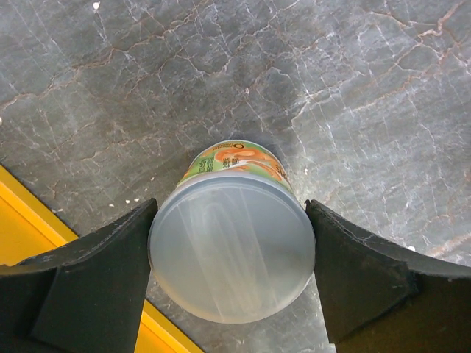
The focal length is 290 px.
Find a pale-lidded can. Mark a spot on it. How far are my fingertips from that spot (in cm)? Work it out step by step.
Where the fingertips would meet: pixel (231, 210), depth ≈ 14.9 cm
Pale-lidded can: pixel (232, 244), depth ≈ 12.5 cm
Ahead = object depth − fingertip depth = 12.5 − 14.9 = -2.4 cm
Right of the fingertips ≈ 0.1 cm
Down from the fingertips ≈ 1.2 cm
Total distance = √(ahead² + right² + down²) = √((-2.4)² + 0.1² + 1.2²) = 2.7 cm
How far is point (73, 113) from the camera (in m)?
0.198
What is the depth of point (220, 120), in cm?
19.9
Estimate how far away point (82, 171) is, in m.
0.213
